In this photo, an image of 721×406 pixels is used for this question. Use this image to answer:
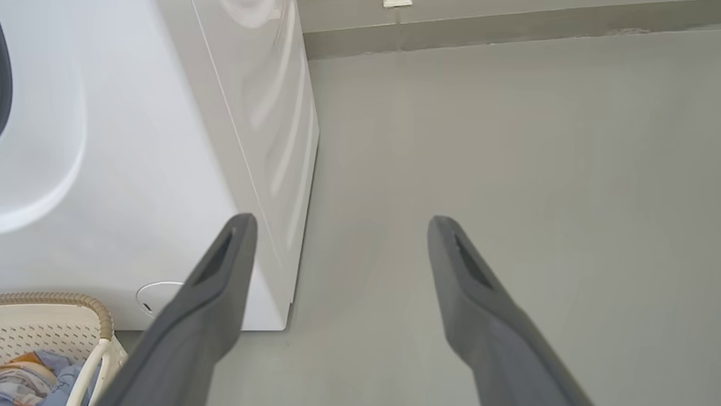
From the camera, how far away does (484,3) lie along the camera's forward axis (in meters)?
1.02

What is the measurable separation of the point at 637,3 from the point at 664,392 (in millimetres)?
834

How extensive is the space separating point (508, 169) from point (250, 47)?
0.47 meters

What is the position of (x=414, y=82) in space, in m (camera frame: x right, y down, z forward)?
(0.118, -0.260, 0.940)

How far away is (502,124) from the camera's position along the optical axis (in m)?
0.80

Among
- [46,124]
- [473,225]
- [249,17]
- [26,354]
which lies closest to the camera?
[46,124]

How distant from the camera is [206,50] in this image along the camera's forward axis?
0.32 metres

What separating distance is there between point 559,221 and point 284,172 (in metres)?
0.38

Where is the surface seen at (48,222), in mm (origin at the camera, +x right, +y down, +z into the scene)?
(-298, 20, 402)

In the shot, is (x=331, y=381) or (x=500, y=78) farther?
(x=500, y=78)

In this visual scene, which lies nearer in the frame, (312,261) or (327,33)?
(312,261)

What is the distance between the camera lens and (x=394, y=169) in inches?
29.32

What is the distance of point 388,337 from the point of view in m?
0.54

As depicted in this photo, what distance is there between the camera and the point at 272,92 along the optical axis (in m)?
0.50

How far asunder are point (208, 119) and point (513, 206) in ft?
1.56

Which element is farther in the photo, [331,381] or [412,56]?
[412,56]

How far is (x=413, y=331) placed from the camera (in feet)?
1.76

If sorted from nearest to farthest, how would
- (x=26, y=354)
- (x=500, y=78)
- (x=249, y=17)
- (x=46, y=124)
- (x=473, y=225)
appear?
(x=46, y=124)
(x=249, y=17)
(x=26, y=354)
(x=473, y=225)
(x=500, y=78)

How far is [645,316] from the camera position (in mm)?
522

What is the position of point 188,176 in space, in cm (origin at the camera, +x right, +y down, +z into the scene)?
(-14.3, -2.1, 35.8)

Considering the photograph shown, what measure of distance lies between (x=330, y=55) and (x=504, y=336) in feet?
3.43

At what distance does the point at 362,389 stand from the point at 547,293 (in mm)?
247

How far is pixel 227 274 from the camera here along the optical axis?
0.09m
